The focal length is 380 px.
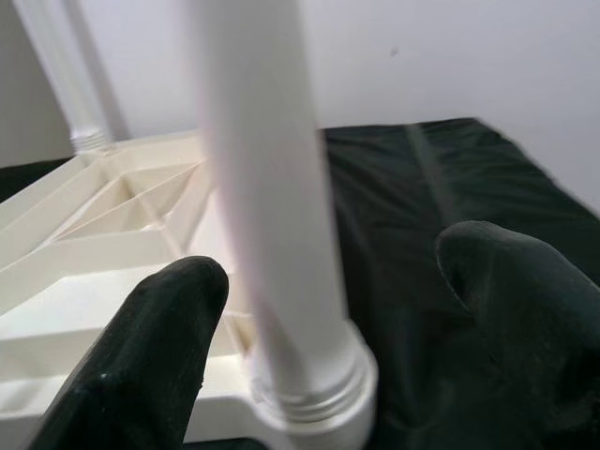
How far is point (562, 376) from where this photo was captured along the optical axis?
2.39 inches

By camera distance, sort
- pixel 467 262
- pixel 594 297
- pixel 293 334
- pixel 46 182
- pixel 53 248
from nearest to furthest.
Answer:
1. pixel 594 297
2. pixel 467 262
3. pixel 293 334
4. pixel 53 248
5. pixel 46 182

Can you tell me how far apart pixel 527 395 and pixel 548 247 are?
2.9cm

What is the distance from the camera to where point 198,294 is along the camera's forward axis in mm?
84

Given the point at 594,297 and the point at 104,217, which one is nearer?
the point at 594,297

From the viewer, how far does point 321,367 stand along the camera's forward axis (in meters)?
0.149

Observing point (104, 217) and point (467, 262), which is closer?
point (467, 262)

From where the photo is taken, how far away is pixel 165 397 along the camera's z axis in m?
0.066

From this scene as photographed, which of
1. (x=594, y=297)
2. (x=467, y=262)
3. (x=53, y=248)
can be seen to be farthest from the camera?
(x=53, y=248)

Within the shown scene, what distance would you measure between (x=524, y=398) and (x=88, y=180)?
537mm

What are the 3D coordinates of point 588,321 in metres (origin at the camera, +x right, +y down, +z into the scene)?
(0.044, 0.015, 0.058)

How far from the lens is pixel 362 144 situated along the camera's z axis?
53.3cm

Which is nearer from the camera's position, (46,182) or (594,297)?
(594,297)

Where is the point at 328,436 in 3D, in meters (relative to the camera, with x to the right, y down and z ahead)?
(0.011, 0.087, 0.152)

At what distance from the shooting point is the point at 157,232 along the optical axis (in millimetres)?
330

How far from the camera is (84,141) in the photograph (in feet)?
1.797

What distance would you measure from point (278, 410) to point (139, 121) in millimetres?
508

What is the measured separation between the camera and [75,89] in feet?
1.733

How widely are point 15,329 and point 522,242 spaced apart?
0.937 ft

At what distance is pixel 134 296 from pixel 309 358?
0.292 ft

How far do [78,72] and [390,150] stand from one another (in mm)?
449

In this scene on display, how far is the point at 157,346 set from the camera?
0.212 ft

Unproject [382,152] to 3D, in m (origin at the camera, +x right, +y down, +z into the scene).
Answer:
(0.112, -0.093, 0.513)
